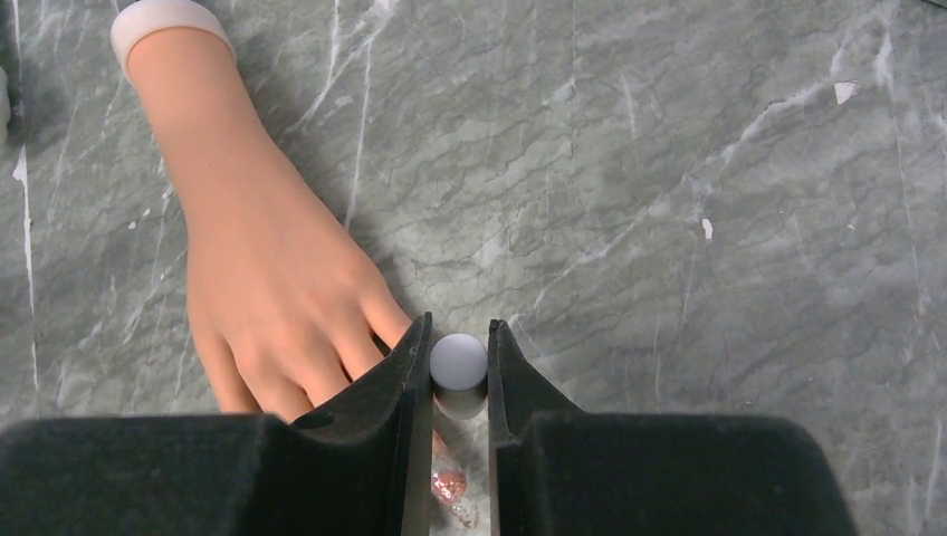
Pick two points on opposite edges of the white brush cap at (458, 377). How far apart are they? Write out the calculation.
Real size ≈ 2.4 cm
Opposite edges: (458, 333), (458, 419)
Size in the image = 419 - 333 = 86 px
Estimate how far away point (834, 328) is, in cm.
17.6
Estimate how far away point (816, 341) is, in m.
0.176
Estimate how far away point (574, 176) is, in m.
0.205
